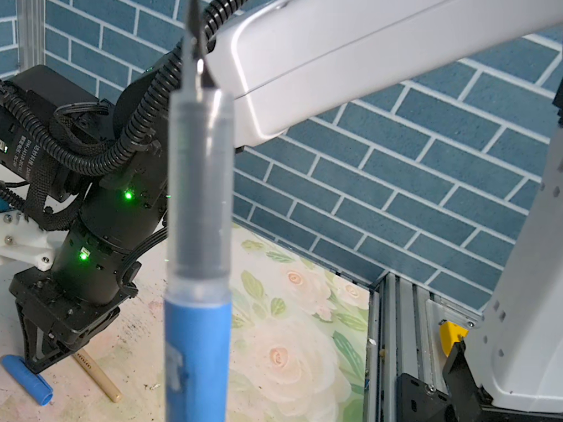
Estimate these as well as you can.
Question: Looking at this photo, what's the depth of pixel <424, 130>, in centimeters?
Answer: I'd estimate 57.2 cm.

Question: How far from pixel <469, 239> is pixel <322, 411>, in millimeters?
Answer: Estimated: 351 mm.

